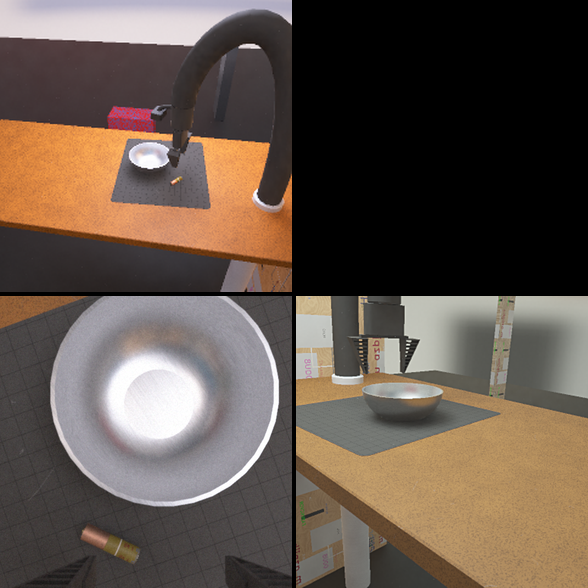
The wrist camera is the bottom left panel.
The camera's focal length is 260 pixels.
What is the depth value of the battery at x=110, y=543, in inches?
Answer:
8.3
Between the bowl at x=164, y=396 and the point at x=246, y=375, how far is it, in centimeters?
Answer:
6.6
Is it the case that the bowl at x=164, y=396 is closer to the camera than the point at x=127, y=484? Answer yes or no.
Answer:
no
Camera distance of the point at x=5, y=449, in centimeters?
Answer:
22.3
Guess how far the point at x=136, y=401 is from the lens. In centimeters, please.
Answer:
22.2
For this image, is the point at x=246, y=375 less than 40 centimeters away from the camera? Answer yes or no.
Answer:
yes
